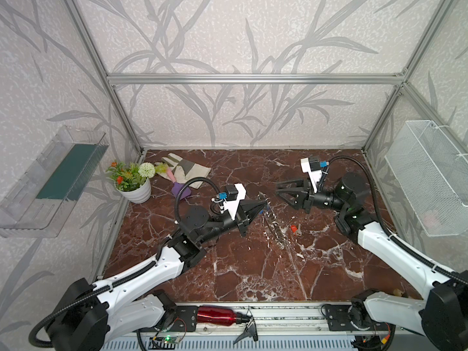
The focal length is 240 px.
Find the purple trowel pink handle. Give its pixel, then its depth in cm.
(176, 187), 108.5 cm
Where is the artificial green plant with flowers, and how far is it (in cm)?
(129, 176), 88.4 cm
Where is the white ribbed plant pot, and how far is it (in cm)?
(139, 195), 97.6 cm
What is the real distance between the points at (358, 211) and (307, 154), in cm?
61.6
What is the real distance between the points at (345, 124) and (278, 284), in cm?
81.9
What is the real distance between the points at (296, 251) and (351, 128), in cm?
69.2
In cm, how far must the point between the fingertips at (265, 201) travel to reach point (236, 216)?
10.1
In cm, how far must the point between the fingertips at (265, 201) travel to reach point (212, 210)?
14.7
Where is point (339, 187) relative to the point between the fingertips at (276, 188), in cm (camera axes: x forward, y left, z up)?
-8.3, -14.8, 0.7
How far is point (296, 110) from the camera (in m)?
1.12
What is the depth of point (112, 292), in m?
0.44
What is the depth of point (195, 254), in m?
0.59
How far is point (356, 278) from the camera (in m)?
0.83
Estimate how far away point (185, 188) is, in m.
0.53
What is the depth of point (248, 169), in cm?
116.6
